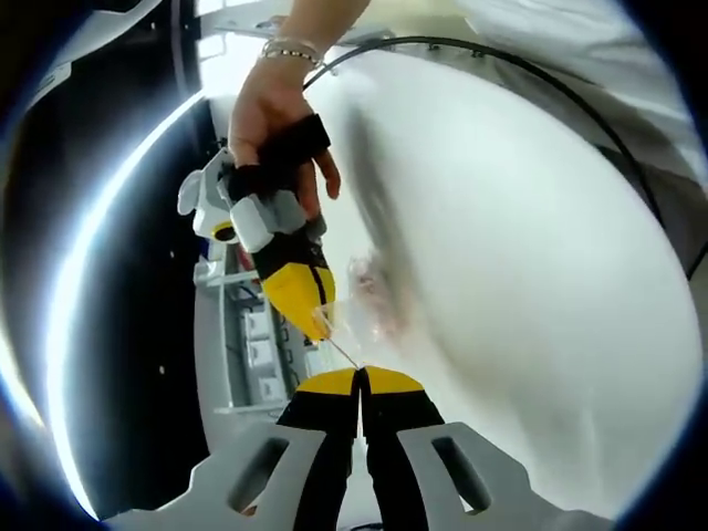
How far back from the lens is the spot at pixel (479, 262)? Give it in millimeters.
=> 99
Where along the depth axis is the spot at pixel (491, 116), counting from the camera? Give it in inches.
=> 2.7
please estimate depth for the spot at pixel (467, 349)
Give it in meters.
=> 0.118
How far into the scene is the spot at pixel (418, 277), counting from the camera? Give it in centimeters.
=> 15.5
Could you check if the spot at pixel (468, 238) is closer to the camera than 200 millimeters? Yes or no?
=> Yes
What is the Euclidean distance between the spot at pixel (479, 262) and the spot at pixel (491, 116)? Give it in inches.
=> 2.6
